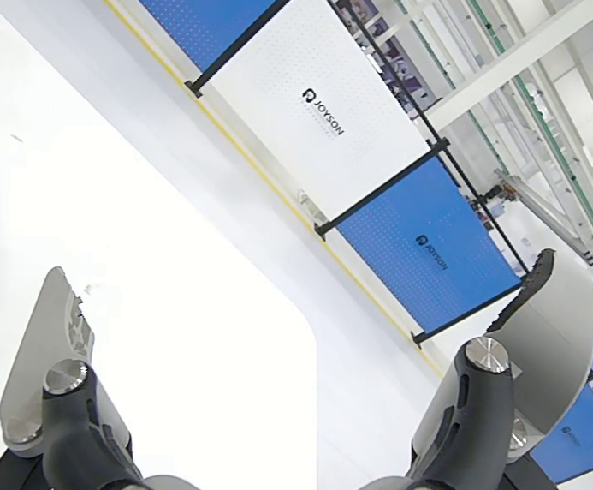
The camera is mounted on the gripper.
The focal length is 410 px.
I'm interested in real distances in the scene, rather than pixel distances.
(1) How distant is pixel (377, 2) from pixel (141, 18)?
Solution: ~2.780 m
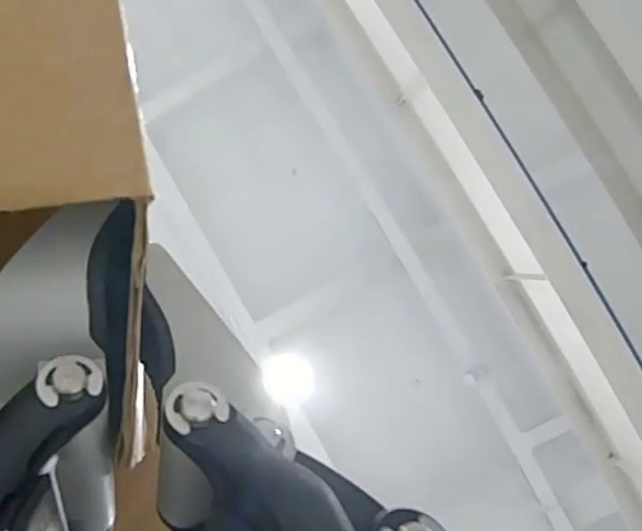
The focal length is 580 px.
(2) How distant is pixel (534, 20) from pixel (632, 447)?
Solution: ~3.287 m
